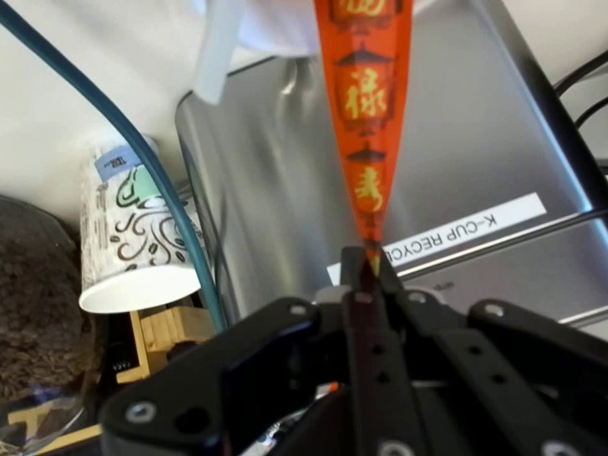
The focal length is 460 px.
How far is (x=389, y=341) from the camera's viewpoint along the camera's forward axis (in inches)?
3.95

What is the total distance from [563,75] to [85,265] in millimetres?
461

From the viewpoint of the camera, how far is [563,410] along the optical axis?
0.105m

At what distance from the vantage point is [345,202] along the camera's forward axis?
274mm

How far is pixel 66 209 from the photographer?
0.410 m

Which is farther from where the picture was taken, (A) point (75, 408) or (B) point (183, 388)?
(A) point (75, 408)

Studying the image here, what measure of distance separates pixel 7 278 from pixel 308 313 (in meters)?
0.302

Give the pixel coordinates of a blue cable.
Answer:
(120,122)

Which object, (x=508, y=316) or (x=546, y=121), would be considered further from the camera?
(x=546, y=121)

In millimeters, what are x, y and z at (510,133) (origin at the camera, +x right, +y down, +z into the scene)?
(115, -52, 266)

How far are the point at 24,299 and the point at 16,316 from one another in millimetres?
14

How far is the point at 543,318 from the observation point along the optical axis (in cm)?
12.0

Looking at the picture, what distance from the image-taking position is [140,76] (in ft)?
0.954

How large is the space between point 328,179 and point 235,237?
68mm

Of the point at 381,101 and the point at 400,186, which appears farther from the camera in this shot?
the point at 400,186

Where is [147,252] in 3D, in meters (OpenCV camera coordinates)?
(-0.101, 0.016, 0.294)

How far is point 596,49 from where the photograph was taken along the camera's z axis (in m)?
0.436

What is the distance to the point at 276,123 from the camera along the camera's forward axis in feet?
0.967
